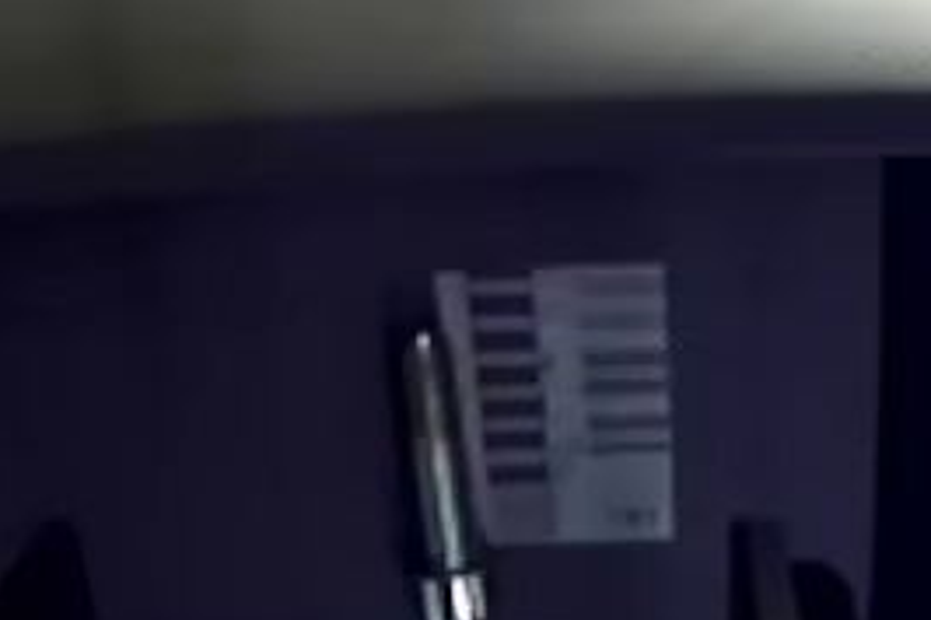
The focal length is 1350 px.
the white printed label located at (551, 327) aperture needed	0.03 m.
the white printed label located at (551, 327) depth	0.21 m.
